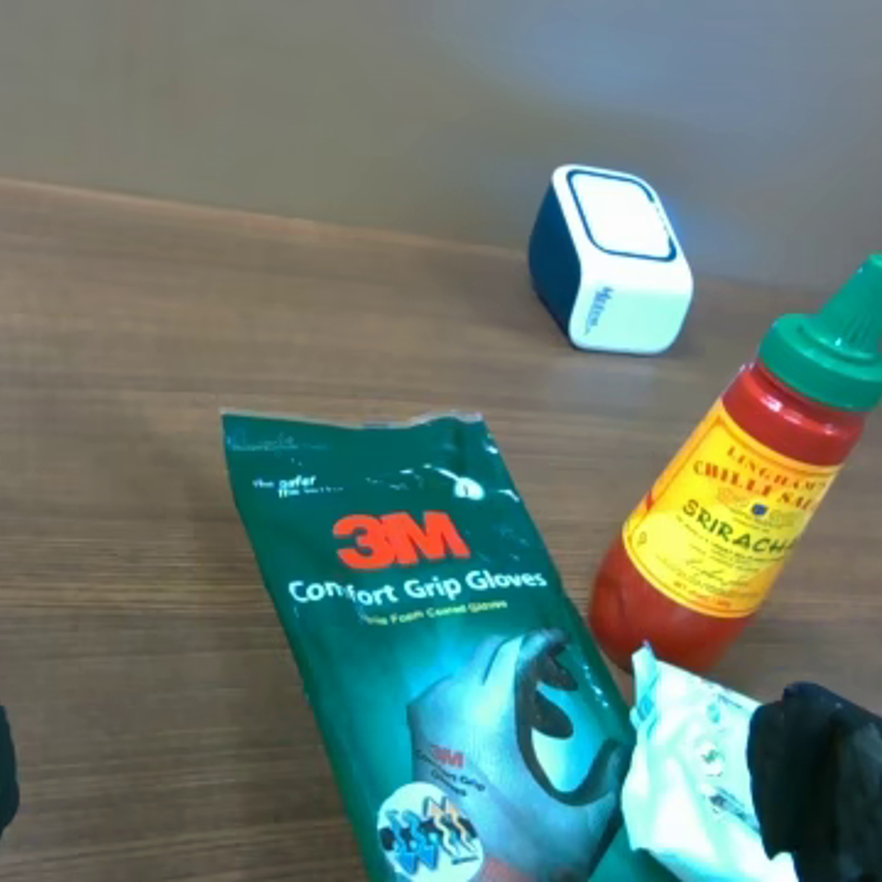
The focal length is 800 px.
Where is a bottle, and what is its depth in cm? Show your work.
Position in the image: (711, 535)
Endpoints: (700, 424), (818, 503)
Size in pixels = sqrt((818 - 700)^2 + (503 - 424)^2) = 142 px
Physical size ≈ 4.9 cm
Depth = focal length * physical size / size in pixels = 800 * 4.9 / 142 = 27.6 cm
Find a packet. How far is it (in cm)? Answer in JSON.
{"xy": [459, 687], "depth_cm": 28.2}
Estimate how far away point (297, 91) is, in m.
0.557
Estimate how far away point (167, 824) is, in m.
0.243
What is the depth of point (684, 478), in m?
0.305
